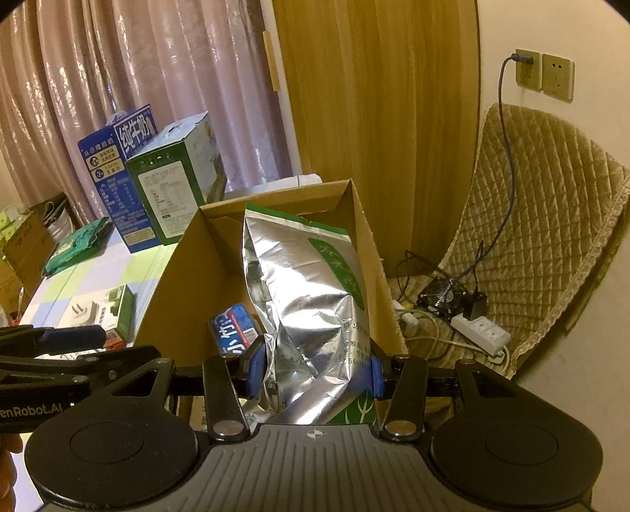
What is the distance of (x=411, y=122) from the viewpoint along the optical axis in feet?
2.083

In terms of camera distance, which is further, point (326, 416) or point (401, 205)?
point (401, 205)

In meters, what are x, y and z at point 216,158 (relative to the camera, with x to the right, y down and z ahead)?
(-0.230, -0.268, 0.633)

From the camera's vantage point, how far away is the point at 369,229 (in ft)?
0.909

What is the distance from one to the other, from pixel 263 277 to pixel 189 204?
0.452 meters

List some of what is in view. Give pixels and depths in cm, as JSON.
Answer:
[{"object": "quilted chair", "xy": [543, 221], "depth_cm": 44.0}, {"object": "silver foil bag", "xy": [311, 307], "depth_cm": 12.3}]

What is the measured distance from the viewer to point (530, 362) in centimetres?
61.9

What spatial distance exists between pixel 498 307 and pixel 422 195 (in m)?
0.375

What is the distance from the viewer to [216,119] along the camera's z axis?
1259 millimetres

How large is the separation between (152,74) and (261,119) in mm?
631

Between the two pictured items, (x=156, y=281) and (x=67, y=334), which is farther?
(x=156, y=281)

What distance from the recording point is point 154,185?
47.0 cm

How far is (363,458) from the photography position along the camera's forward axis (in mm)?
48

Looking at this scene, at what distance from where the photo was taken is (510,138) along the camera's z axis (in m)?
0.485

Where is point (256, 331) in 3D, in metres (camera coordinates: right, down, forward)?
(-0.066, 0.069, 0.332)

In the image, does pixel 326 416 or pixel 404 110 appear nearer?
pixel 326 416

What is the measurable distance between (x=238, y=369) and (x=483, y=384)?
76 mm

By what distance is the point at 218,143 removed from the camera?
1336 millimetres
